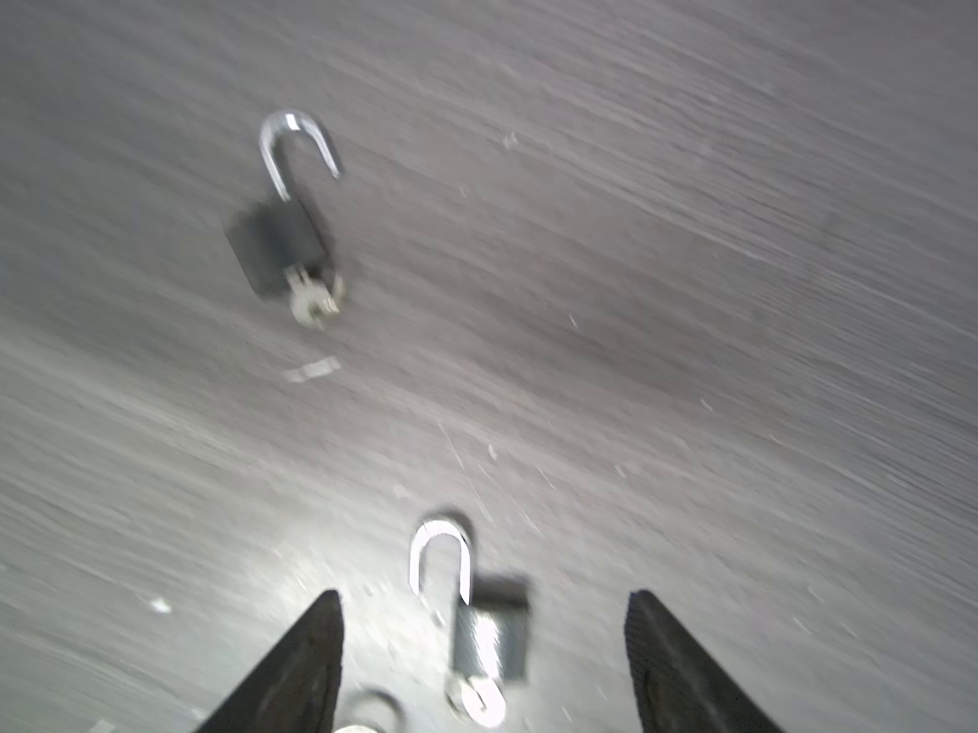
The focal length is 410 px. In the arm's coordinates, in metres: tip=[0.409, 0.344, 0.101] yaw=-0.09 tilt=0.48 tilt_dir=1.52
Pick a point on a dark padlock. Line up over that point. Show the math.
Dark padlock: at (274, 235)
Where the gripper would land: (487, 500)
Offset right in the image ≈ -0.084 m
Offset up in the image ≈ 0.103 m
Image right, in the arm's axes = (cos(yaw), sin(yaw)) = (cos(-0.09), sin(-0.09)) = (0.996, -0.090)
Image up, in the arm's axes = (-sin(yaw), cos(yaw)) = (0.090, 0.996)
Move = offset right × image right + offset up × image up = -0.084 × (0.996, -0.090) + 0.103 × (0.090, 0.996) = (-0.074, 0.110) m
Goal = tip + move = (0.409, 0.344) + (-0.074, 0.110) = (0.335, 0.454) m
Length of the move = √((-0.074)² + 0.110²) = 0.133 m
Lined up before moving (within 0.02 m)? 0.133 ≥ 0.02, so no
